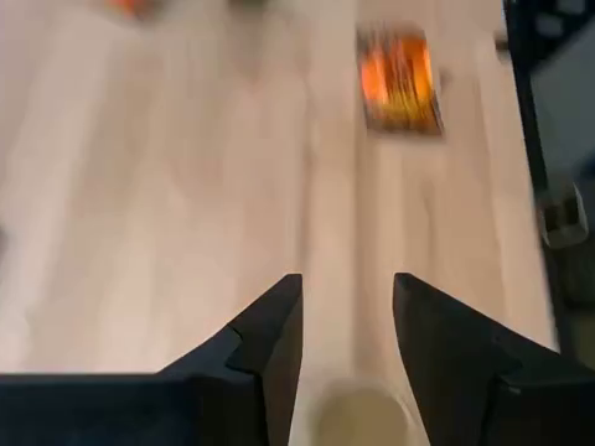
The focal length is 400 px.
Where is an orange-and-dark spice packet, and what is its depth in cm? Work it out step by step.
Position in the image: (399, 98)
Endpoints: (362, 88), (431, 78)
Apparent size = √((431 − 362)² + (88 − 78)²) = 70 px
Physical size ≈ 7.4 cm
Distance from the camera = focal length × physical size ÷ apparent size = 400 × 7.4 ÷ 70 = 42.3 cm
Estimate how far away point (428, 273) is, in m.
0.349
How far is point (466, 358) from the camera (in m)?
0.065
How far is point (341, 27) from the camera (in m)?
0.424
